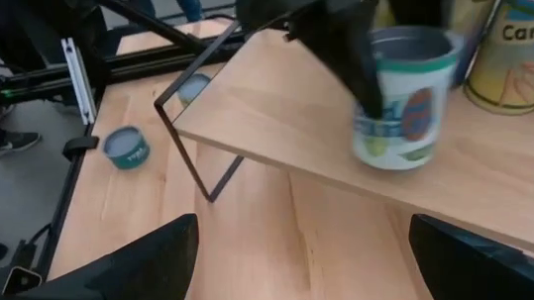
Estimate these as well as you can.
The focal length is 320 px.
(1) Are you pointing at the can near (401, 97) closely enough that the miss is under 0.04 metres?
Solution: no
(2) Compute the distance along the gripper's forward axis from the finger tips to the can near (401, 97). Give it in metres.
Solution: I'd say 0.104 metres.
